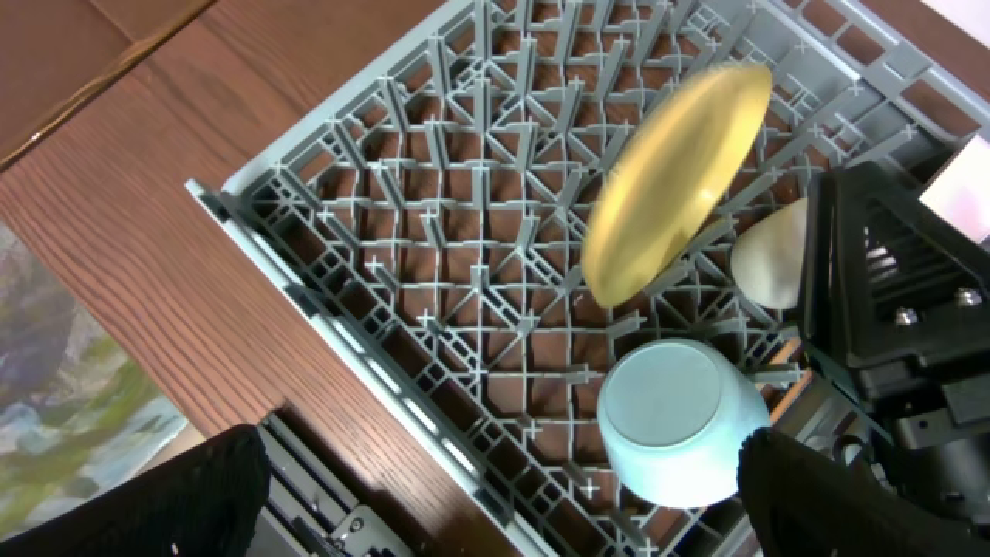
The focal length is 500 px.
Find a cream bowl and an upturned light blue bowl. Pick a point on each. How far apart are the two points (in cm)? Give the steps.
Cream bowl: at (769, 254), depth ≈ 36.6 cm
Upturned light blue bowl: at (673, 426), depth ≈ 32.5 cm
Gap in the image plane ≈ 14.2 cm
Depth gap = 36.6 − 32.5 = 4.1 cm
Distance = √(gap in the image plane² + depth gap²) = √(14.2² + 4.1²) = 14.8 cm
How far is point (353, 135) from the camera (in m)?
0.467
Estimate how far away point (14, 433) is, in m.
0.801
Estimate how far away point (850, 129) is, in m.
0.479
